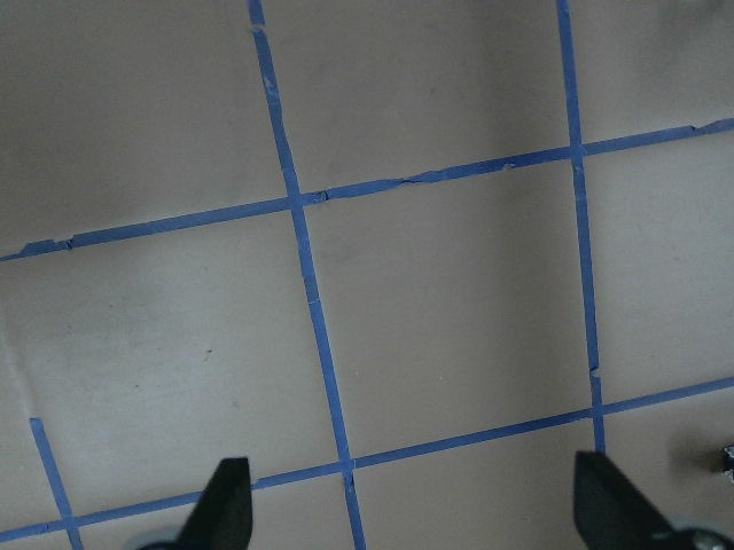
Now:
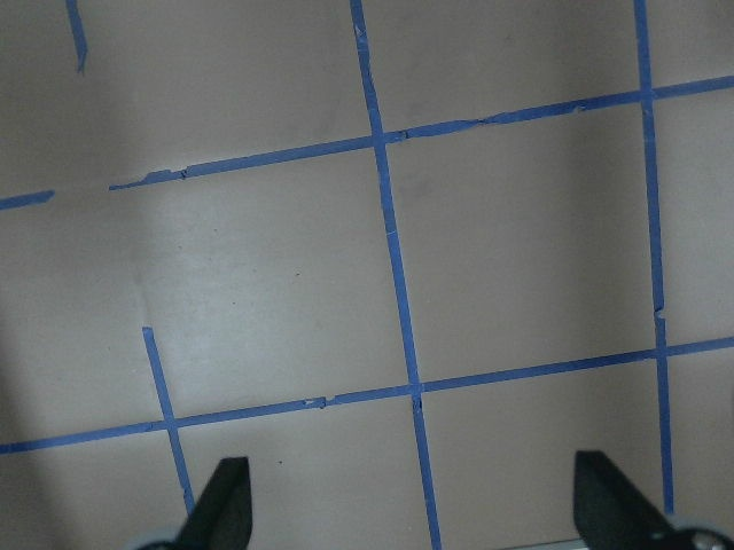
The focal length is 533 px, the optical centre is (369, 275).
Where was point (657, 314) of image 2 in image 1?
[593, 373]
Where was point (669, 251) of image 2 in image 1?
[603, 310]
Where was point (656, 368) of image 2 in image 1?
[593, 427]
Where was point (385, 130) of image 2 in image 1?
[303, 191]
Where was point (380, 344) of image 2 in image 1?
[305, 421]
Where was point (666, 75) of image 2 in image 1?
[596, 130]
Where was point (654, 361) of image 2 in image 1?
[590, 420]
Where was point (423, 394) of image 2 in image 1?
[355, 471]
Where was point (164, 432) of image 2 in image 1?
[63, 533]
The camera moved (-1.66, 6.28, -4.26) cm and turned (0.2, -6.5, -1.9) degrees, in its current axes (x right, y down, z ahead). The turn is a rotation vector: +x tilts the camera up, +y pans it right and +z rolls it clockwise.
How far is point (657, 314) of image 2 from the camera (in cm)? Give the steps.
In image 1: (593, 373)
Lens distortion: small
With the camera's turn undone = (593, 373) rotated by (-0.2, 6.5, 1.9) degrees = (665, 389)
Disparity in y = 389 - 314 = 75 px
Pixels from centre = 389 - 275 = 114 px
Depth = (focal length * move down - pixels from centre * move ahead) / disparity = (533 * 6.28 - 114 * (-4.26)) / 75 = (3347.24 - (-485.64)) / 75 = 3832.88 / 75 = 51.1 cm
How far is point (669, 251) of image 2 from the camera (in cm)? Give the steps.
In image 1: (603, 310)
Lens distortion: small
With the camera's turn undone = (603, 310) rotated by (-0.2, 6.5, 1.9) degrees = (678, 323)
Disparity in y = 323 - 251 = 72 px
Pixels from centre = 323 - 275 = 48 px
Depth = (focal length * move down - pixels from centre * move ahead) / disparity = (533 * 6.28 - 48 * (-4.26)) / 72 = (3347.24 - (-204.48)) / 72 = 3551.72 / 72 = 49.3 cm
